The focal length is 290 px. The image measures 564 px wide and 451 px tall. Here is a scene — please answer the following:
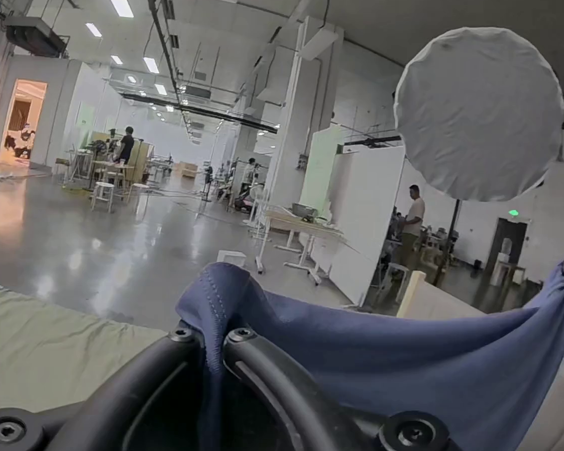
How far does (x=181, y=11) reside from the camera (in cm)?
539.4

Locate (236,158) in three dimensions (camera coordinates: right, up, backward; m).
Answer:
(-1.145, 1.736, -7.201)

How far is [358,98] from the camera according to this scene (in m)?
6.595

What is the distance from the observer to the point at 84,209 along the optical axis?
3650 mm

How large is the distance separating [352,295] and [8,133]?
785.9 cm

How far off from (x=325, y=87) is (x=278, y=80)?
56.50 inches

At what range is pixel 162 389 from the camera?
0.067 m

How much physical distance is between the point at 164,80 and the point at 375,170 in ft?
20.304

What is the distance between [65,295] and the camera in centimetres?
157.7

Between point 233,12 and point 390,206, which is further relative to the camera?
point 233,12

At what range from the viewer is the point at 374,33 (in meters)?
5.382

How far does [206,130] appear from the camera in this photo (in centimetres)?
687.1

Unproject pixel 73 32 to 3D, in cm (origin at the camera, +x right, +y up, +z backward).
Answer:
(-484.0, 470.1, -450.8)

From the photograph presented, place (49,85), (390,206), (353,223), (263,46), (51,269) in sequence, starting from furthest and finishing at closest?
(263,46), (49,85), (353,223), (390,206), (51,269)

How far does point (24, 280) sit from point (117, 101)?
20.322ft

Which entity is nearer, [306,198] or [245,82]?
[306,198]

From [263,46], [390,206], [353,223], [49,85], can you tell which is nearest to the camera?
[390,206]

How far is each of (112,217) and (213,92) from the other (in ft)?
16.282

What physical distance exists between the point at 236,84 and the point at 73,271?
693.8 cm

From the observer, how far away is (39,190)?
3686 mm

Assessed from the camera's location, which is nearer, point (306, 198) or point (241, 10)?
point (306, 198)

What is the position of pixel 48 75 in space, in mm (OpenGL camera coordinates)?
(-5303, 3482, -4428)

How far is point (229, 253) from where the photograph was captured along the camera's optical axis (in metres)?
3.382
